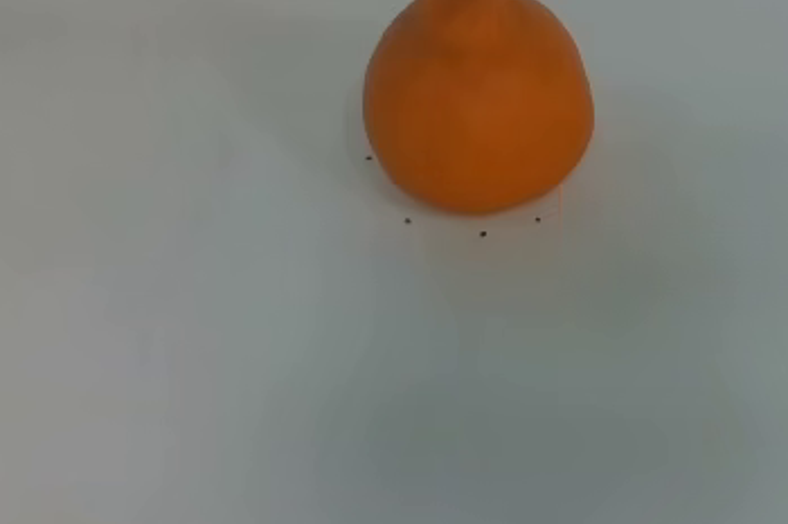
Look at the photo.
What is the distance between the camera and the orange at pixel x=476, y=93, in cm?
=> 44.8 centimetres
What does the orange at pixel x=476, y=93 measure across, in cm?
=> 8.0 centimetres
